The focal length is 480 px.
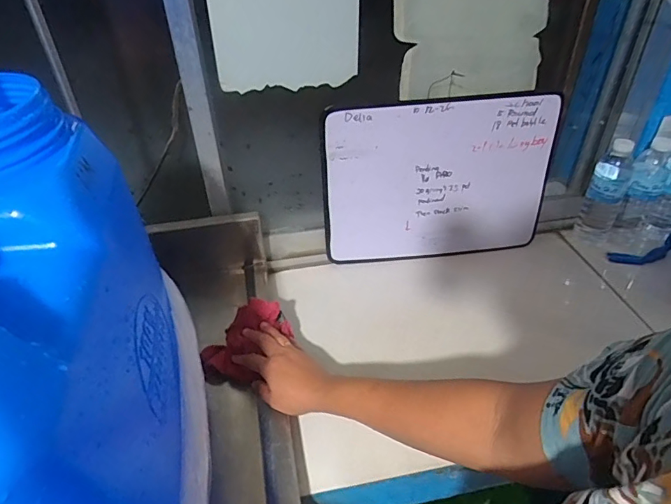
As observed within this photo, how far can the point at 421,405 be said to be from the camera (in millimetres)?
486

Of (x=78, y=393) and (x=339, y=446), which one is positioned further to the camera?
(x=339, y=446)

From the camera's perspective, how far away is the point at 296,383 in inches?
22.98

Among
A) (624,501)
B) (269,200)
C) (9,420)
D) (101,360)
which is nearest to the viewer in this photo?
(9,420)

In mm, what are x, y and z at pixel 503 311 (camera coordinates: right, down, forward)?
(287, 101, 814)

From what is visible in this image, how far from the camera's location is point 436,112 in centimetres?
74.2

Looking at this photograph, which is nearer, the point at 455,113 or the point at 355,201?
the point at 455,113

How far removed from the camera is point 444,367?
0.713 m

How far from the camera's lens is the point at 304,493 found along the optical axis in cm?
56.8

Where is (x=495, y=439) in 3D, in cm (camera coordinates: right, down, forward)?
(14.4, 16.8, 42.9)

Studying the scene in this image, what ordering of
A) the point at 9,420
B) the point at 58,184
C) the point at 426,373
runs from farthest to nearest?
the point at 426,373 > the point at 58,184 > the point at 9,420

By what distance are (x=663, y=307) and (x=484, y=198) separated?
1.122 ft

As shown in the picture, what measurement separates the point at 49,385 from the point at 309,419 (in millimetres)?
413

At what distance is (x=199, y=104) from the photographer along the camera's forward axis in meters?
0.681

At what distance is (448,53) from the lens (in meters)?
0.717

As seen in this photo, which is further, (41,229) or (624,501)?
(41,229)

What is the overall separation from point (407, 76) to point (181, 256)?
492mm

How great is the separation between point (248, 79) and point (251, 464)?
0.512 metres

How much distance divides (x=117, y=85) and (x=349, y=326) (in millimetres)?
513

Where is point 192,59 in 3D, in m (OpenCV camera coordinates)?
(-0.194, -0.260, 0.644)

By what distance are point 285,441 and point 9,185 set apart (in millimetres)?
411

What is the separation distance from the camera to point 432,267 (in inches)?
35.17

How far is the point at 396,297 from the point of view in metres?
0.829
